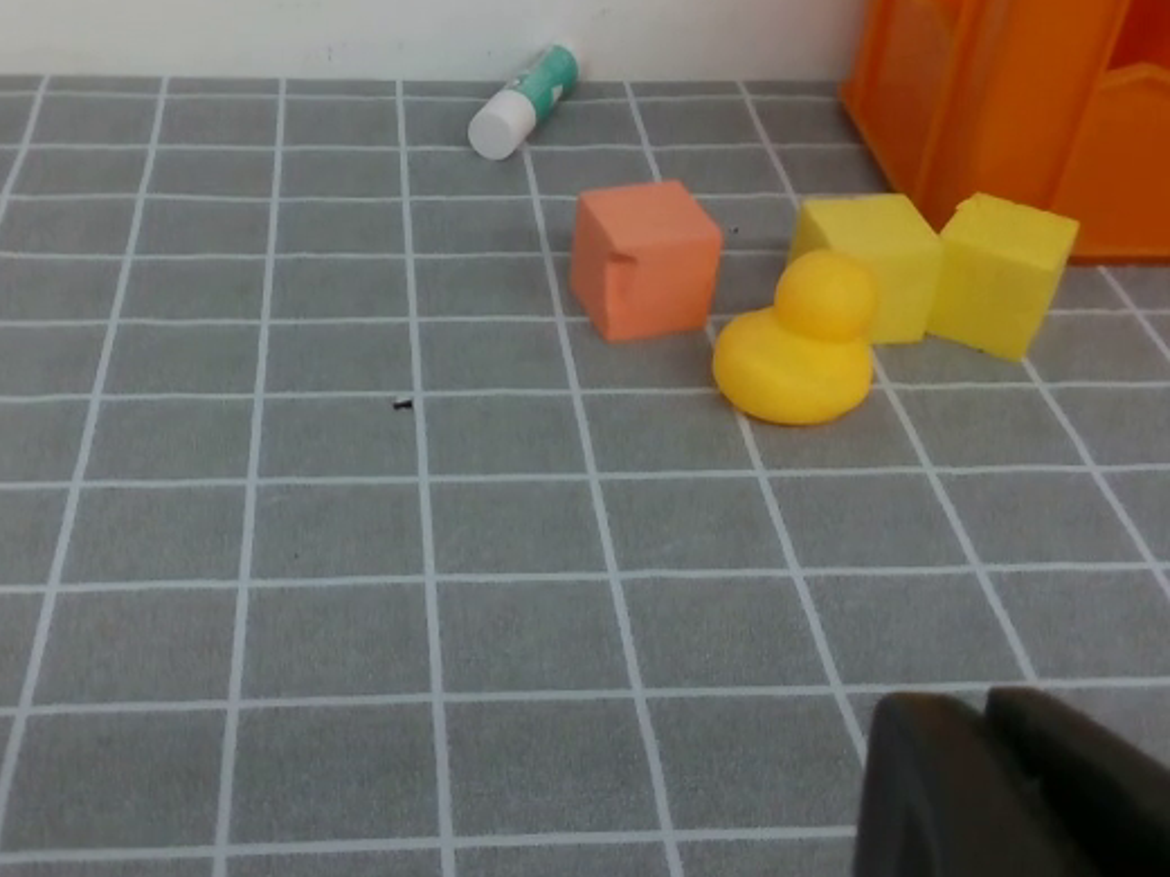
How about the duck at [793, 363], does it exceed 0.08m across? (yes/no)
no
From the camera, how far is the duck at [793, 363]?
15.7in
